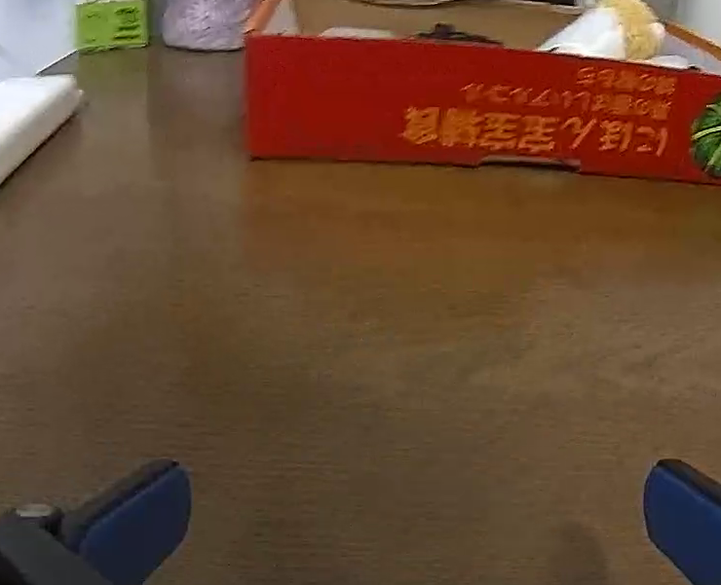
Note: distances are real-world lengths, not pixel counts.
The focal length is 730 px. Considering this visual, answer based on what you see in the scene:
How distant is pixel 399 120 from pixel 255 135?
7.9 cm

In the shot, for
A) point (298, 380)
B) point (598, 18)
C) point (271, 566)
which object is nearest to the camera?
point (271, 566)

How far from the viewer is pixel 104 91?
0.532 metres

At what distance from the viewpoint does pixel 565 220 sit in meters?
0.351

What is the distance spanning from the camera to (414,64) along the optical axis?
14.45 inches

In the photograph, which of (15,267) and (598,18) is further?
(598,18)

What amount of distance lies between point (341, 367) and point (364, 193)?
14.5cm

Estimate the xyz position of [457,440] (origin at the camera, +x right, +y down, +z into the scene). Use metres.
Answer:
(0.029, 0.045, 0.215)

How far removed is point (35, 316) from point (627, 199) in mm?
304

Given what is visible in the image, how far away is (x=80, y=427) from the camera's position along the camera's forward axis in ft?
0.696

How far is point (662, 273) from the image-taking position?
1.014 ft

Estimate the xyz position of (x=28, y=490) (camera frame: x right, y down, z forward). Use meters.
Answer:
(-0.096, 0.056, 0.188)

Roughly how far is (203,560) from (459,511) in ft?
0.228

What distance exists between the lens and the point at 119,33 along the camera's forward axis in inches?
25.89

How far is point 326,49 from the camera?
1.188ft

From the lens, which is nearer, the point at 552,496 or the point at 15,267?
the point at 552,496

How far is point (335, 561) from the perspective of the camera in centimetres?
17.5

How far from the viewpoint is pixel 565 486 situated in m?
0.199

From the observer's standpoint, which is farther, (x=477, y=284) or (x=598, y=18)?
(x=598, y=18)

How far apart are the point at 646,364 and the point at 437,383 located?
0.080 metres

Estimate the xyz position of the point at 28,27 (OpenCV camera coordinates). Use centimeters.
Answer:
(-38.6, -30.0, 73.6)

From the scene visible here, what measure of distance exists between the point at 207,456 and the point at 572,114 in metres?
0.281

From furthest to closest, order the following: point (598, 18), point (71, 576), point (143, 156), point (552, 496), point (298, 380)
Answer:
point (598, 18)
point (143, 156)
point (298, 380)
point (552, 496)
point (71, 576)
